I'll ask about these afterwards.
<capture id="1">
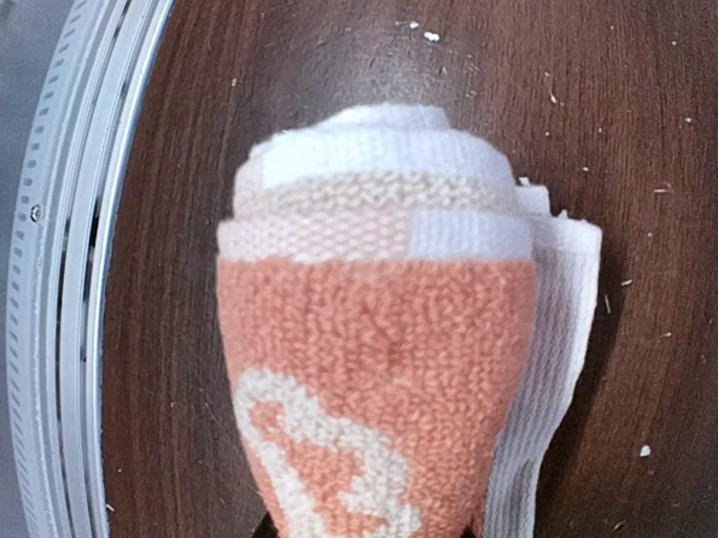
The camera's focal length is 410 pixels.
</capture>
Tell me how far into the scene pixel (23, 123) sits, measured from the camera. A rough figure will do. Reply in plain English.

Pixel (23, 123) sits 21 cm from the camera.

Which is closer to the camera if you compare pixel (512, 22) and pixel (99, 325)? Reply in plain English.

Depth-wise, of pixel (512, 22) and pixel (99, 325), the nearer is pixel (512, 22).

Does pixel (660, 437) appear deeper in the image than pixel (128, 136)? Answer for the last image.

no

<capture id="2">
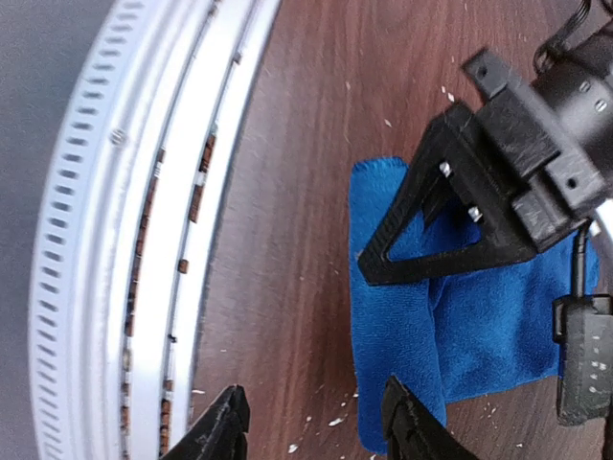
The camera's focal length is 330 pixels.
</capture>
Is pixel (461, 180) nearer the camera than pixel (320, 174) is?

yes

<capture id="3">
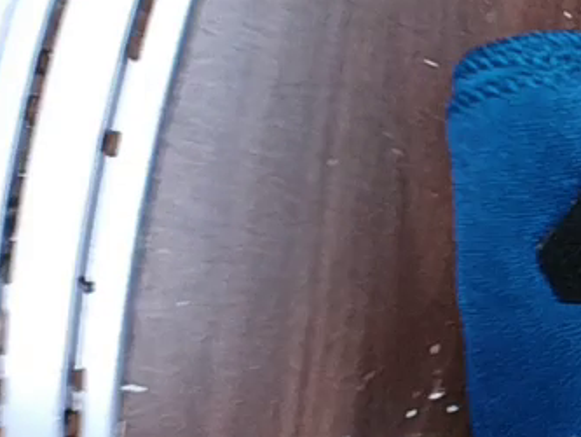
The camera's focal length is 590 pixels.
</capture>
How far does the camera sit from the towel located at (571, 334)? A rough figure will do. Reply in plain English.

From where the picture was taken, the towel located at (571, 334) is about 13 cm away.

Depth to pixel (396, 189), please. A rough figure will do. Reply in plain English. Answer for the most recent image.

Measured from the camera, pixel (396, 189) is 17 cm away.

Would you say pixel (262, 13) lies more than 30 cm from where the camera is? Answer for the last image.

no

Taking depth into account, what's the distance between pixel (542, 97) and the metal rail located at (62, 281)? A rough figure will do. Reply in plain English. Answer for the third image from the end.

The distance of pixel (542, 97) from the metal rail located at (62, 281) is about 22 cm.

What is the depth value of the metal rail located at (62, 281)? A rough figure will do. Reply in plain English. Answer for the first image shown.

Along the camera's viewing axis, the metal rail located at (62, 281) is 17 cm out.

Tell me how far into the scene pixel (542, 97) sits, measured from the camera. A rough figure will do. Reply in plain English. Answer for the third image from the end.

From where the picture was taken, pixel (542, 97) is about 9 cm away.

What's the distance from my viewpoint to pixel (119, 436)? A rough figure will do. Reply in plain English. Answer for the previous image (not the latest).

The distance between the lens and pixel (119, 436) is 16 cm.

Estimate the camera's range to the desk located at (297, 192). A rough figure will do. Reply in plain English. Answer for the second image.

The depth of the desk located at (297, 192) is 18 cm.

